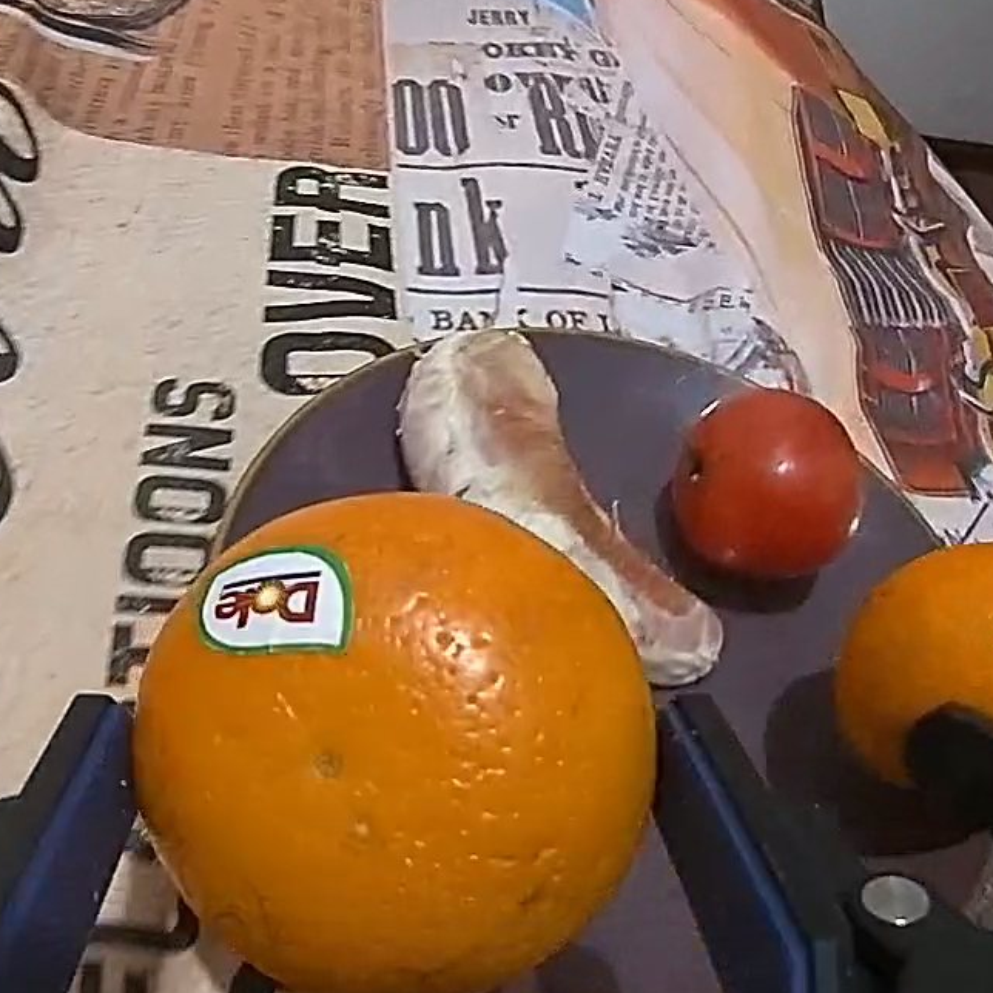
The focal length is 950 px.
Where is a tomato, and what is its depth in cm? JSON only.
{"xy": [768, 469], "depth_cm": 20.8}
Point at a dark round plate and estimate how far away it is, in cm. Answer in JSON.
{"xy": [640, 992], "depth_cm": 15.4}
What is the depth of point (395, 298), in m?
0.298
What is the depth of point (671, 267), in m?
0.328
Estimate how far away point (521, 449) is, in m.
0.223
